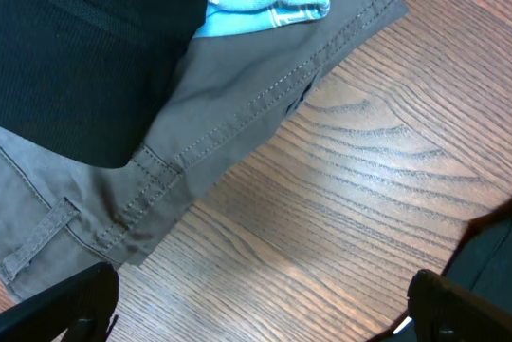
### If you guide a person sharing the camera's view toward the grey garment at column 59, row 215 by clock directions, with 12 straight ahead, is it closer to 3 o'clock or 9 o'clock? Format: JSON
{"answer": "9 o'clock"}

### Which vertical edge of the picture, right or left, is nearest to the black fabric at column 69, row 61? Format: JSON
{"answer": "left"}

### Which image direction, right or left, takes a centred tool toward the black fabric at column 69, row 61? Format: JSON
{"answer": "left"}

